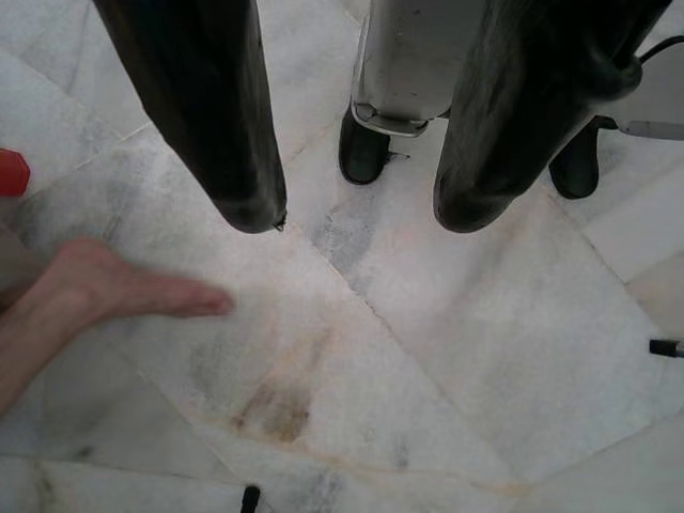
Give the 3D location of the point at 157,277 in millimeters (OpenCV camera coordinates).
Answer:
(-248, 20, 572)

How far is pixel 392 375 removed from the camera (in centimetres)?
63.7

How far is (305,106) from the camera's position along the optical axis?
62.0 cm

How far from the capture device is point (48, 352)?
50.1 centimetres

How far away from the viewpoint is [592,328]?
651 mm

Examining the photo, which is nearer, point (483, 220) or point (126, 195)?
point (483, 220)

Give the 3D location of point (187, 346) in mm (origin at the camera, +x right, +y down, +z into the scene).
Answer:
(-226, 122, 622)

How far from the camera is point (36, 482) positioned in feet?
2.020

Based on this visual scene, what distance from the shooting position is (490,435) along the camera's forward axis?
647mm

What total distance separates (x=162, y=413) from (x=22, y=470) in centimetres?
21.4

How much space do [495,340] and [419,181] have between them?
26.2cm

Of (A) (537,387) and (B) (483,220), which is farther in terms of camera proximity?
(A) (537,387)

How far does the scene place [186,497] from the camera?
0.624 meters

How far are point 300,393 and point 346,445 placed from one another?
0.102 metres

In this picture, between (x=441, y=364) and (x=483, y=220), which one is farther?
(x=441, y=364)

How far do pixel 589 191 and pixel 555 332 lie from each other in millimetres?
214

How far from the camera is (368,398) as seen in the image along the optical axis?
25.04 inches

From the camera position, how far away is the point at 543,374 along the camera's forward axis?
0.649 metres

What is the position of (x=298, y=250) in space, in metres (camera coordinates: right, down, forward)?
(-0.065, -0.017, 0.626)

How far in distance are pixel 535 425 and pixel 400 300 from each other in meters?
0.282

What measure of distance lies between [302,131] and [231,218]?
0.559 meters
